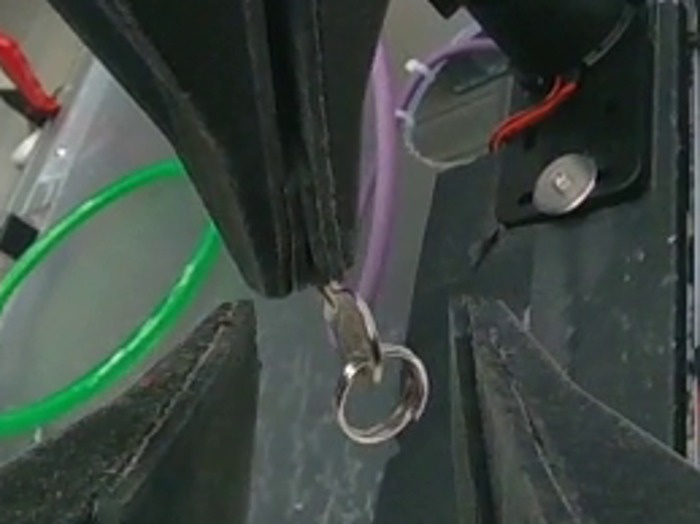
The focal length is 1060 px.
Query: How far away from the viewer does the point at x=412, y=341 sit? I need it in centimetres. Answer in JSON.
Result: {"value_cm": 45.5}
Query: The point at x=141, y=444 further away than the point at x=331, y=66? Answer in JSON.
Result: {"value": false}
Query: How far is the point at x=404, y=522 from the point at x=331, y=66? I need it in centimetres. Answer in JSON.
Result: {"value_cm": 29.6}
